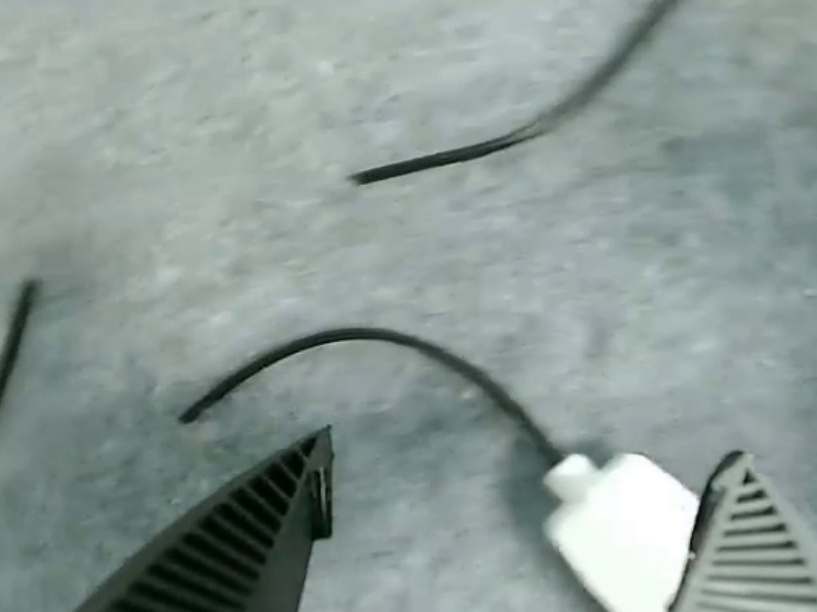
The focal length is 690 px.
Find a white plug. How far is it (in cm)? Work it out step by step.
Location: (623, 541)
Endpoints: (577, 577), (679, 482)
Apparent span = √((679 - 577)² + (577 - 482)²) = 139 px
Actual span ≈ 3.3 cm
Distance from the camera = focal length × actual span / apparent span = 690 × 3.3 / 139 = 16.4 cm
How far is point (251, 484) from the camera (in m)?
0.114
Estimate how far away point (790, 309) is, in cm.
16.9
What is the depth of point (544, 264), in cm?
18.5
